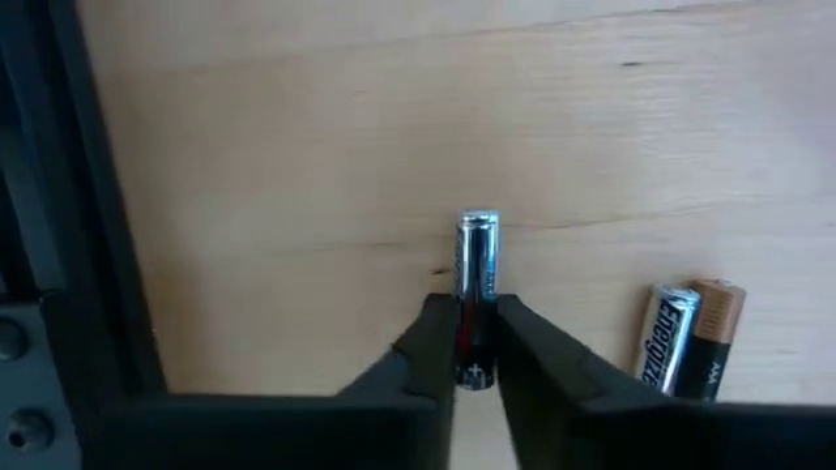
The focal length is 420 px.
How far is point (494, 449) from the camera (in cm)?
10.9
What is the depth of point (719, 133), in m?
0.09
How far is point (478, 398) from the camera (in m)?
0.11
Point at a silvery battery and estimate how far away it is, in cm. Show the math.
Position in the image: (480, 266)
Endpoints: (473, 389), (478, 211)
Size in the image = √((478 - 473)² + (389 - 211)²) = 178 px
Actual size ≈ 4.1 cm
Depth = focal length × actual size / size in the image = 420 × 4.1 / 178 = 9.7 cm
